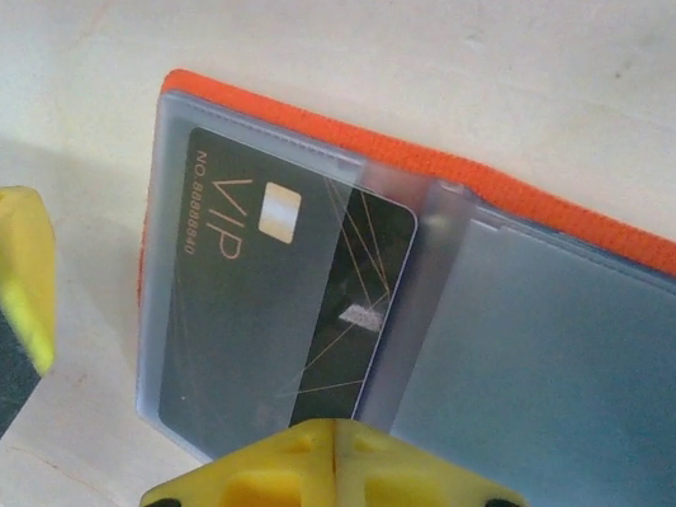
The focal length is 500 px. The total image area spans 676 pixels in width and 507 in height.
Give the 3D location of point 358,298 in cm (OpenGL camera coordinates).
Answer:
(0.4, -0.9, -10.5)

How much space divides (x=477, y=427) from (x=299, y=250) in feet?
0.171

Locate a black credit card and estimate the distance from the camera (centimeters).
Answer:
(291, 304), 11.3 centimeters

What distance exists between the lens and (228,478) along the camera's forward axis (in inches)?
2.72

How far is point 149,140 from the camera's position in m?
0.127

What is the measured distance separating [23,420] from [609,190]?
22.8cm

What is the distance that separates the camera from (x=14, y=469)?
0.723ft

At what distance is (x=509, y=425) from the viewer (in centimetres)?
9.7

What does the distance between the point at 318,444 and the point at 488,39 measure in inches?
2.87

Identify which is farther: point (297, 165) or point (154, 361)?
point (154, 361)

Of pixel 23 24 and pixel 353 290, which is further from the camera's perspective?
pixel 23 24

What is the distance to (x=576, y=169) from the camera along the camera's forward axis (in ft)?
0.276

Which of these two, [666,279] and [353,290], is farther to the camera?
[353,290]

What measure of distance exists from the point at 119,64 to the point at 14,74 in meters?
0.045

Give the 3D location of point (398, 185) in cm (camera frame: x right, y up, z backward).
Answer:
(1.2, 1.3, -9.6)

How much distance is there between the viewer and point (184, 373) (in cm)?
13.9

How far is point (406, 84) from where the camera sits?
0.307 ft

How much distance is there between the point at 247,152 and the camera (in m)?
0.111
